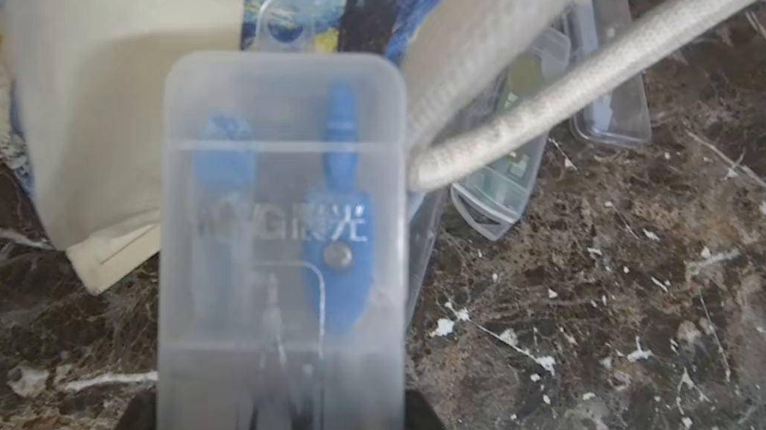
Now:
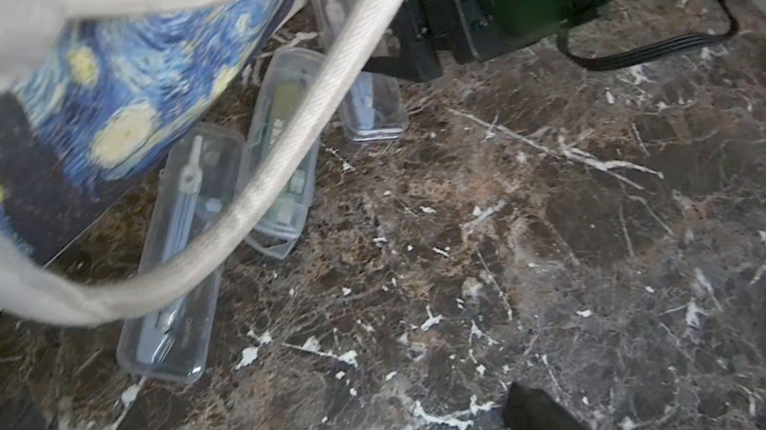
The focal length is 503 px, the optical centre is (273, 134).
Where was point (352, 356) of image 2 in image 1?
[550, 362]
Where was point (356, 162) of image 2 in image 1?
[579, 162]
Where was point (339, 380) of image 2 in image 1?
[533, 382]
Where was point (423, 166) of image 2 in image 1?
[652, 186]
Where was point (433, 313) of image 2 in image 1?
[642, 346]
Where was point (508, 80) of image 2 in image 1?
[761, 118]
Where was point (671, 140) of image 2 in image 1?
out of view
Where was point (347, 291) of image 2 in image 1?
[553, 294]
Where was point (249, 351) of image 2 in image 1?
[444, 323]
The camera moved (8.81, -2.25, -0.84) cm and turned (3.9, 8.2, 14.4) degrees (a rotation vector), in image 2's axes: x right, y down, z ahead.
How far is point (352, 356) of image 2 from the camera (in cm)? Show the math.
Same point in image 1: (550, 362)
Lens distortion: small, but non-square pixels can throw off triangulation
Depth ≈ 28.5 cm
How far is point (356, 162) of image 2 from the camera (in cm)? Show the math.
Same point in image 1: (579, 162)
Lens distortion: small
Corrected for the turn = (579, 162) rotated by (-3.9, -8.2, -14.4) degrees = (490, 130)
Shift in x = 490 - 356 = 134 px
Pixels from centre = 490 - 273 = 217 px
Depth = (focal length × move right - pixels from centre × move ahead) / shift = (503 × 8.81 - 217 × (-0.84)) / 134 = (4431.43 - (-182.28)) / 134 = 4613.71 / 134 = 34.4 cm
